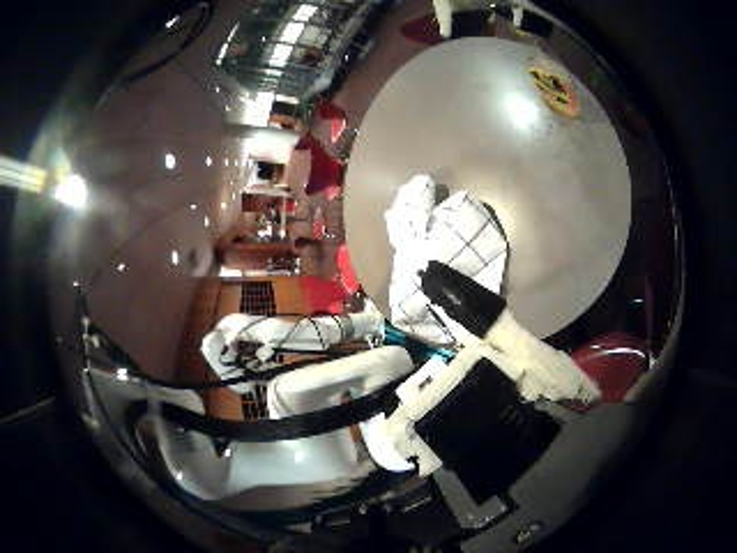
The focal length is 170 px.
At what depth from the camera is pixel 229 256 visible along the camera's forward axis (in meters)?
4.456

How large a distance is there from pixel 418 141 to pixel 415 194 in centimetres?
20.1

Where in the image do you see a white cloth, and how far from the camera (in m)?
(461, 236), 0.261 m

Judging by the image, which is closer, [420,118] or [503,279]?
[503,279]

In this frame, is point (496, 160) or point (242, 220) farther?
point (242, 220)

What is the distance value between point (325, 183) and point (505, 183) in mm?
1557

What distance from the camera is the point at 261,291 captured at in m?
3.784

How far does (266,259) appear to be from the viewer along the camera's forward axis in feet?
16.149

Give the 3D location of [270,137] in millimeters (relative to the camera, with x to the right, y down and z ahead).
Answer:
(-2808, -3944, 3842)

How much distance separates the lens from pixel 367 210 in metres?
0.630

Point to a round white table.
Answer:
(551, 185)

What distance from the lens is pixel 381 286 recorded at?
0.567 metres

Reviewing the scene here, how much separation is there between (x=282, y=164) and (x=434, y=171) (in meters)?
6.231

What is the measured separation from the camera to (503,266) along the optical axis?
0.813ft

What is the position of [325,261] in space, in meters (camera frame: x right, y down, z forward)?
(-0.720, -0.187, 3.020)

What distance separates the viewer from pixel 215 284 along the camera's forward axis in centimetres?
333.3

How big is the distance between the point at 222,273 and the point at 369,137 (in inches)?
220.84

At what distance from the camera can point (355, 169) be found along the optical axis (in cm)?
69.6

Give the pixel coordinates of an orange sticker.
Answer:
[551, 88]

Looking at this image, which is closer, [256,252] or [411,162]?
[411,162]
